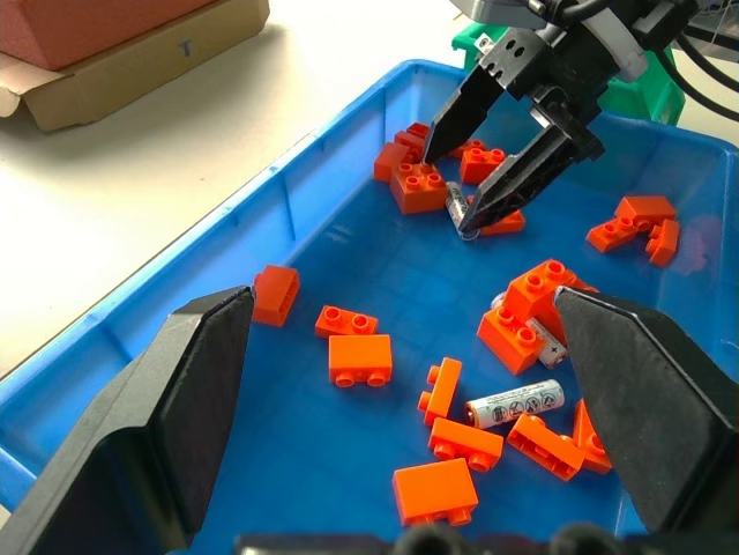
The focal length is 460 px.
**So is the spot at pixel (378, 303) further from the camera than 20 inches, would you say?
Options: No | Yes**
No

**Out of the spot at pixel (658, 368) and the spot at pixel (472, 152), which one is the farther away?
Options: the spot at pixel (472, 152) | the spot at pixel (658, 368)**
the spot at pixel (472, 152)

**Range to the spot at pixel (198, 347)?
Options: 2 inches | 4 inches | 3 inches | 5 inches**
3 inches

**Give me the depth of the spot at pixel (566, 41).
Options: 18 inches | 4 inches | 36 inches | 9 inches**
9 inches

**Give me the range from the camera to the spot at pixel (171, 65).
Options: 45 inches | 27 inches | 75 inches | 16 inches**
16 inches

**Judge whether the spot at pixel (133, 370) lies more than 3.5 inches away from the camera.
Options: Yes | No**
No

